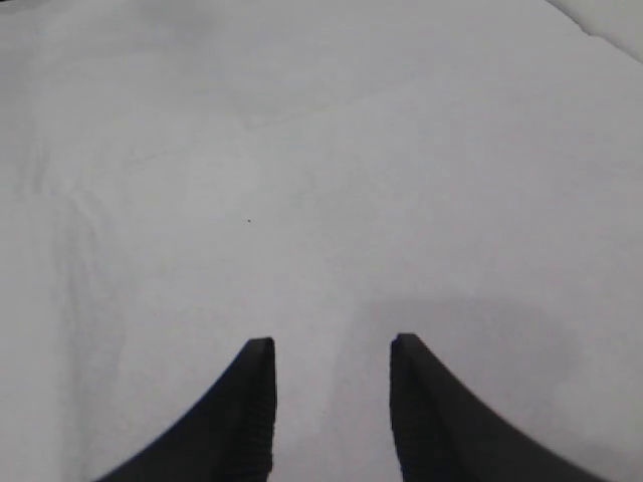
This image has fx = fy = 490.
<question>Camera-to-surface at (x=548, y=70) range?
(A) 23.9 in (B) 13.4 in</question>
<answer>(B)</answer>
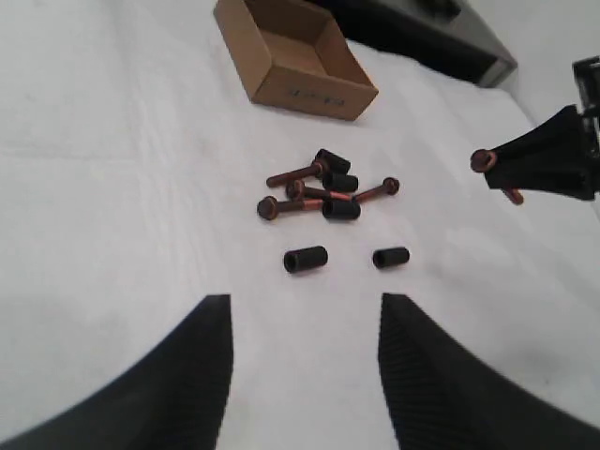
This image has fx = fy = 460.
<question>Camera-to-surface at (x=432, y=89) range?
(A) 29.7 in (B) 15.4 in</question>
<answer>(A)</answer>
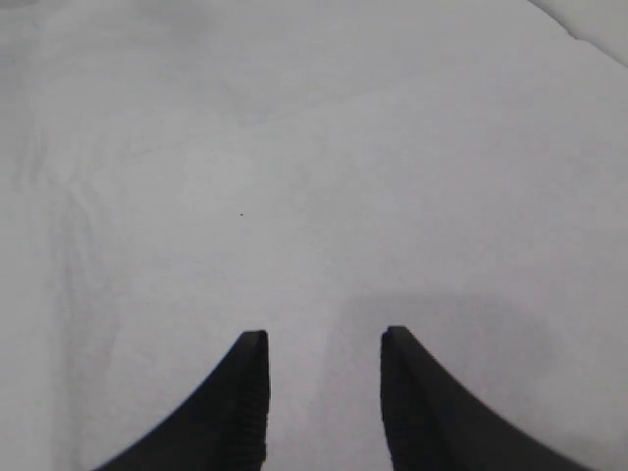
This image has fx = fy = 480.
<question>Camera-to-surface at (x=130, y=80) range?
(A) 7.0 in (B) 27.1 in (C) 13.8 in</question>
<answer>(C)</answer>
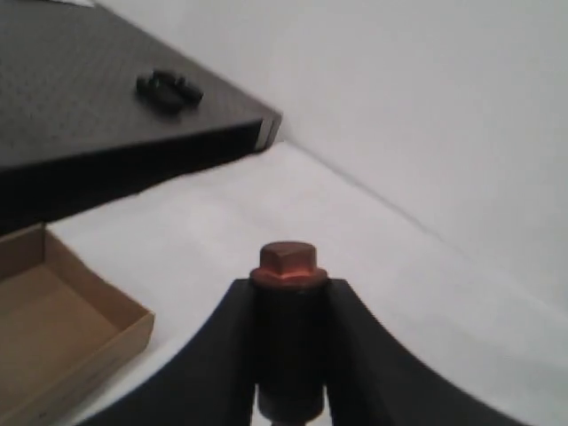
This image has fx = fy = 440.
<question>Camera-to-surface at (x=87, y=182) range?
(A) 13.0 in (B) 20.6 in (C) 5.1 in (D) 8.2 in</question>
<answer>(B)</answer>
